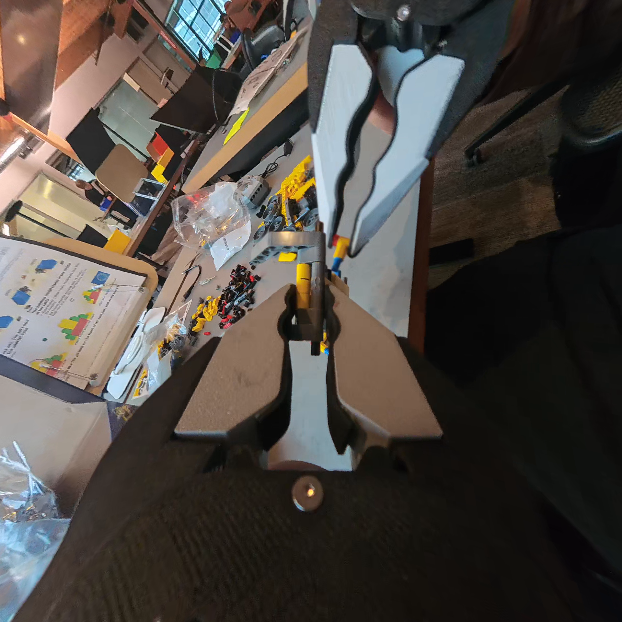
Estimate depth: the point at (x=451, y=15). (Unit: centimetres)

Around 11.4cm

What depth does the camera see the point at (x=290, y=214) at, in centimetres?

Around 37.7cm

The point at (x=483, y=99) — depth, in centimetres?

Around 19.5cm

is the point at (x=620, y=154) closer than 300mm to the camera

No

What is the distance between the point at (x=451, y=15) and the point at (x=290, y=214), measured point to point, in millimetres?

Around 278mm

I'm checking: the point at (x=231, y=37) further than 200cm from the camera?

Yes

